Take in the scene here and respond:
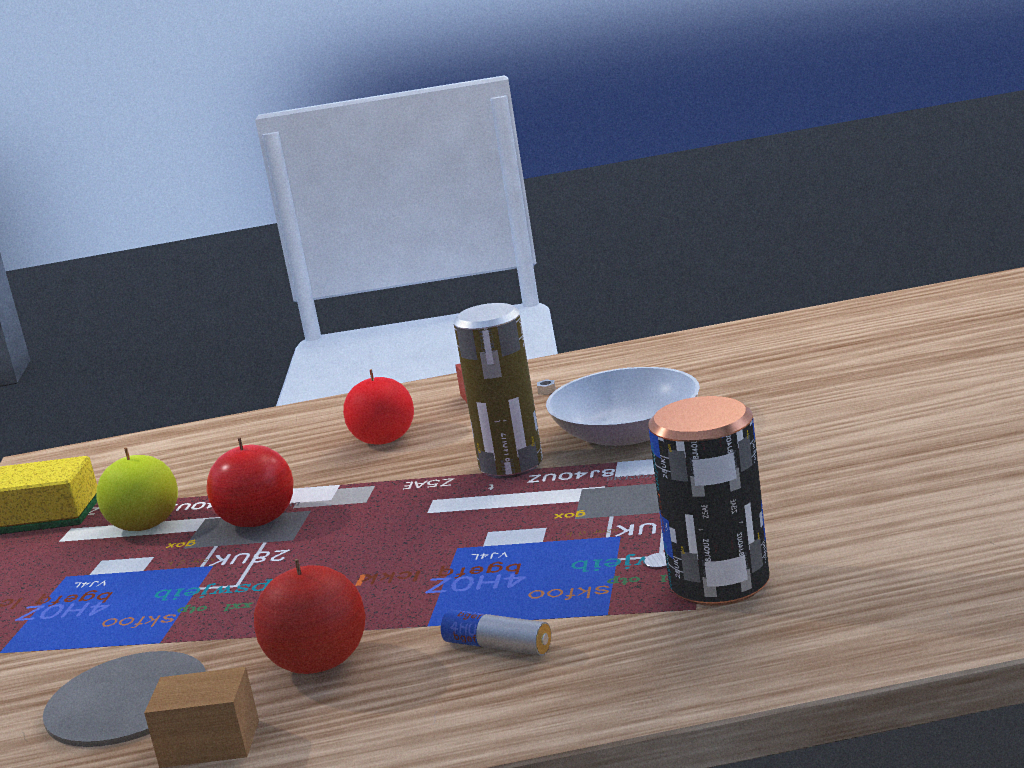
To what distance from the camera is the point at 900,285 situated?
3801mm

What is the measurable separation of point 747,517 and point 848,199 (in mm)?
3900

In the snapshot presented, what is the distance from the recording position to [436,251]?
99.17 inches

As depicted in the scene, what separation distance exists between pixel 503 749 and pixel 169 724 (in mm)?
197

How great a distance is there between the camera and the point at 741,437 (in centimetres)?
91.9

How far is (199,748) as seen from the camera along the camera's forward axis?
2.859ft

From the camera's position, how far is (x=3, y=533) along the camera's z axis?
1.248m

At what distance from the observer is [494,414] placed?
117.4 centimetres

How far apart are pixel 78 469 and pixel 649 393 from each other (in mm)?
489

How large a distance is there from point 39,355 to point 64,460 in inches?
129.95

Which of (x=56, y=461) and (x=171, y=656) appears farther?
(x=56, y=461)

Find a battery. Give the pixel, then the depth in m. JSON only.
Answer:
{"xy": [496, 632], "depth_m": 0.933}

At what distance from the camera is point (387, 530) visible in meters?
1.139

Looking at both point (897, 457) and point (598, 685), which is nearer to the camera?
point (598, 685)

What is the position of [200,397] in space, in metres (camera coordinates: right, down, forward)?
(-0.800, 0.035, 3.816)

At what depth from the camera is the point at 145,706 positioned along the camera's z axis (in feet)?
3.078

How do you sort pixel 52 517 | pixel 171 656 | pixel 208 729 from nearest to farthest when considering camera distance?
pixel 208 729 < pixel 171 656 < pixel 52 517

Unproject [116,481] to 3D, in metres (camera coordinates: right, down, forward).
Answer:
(-0.314, 0.077, 1.181)

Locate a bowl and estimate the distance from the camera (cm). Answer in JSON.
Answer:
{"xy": [618, 403], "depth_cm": 128.8}
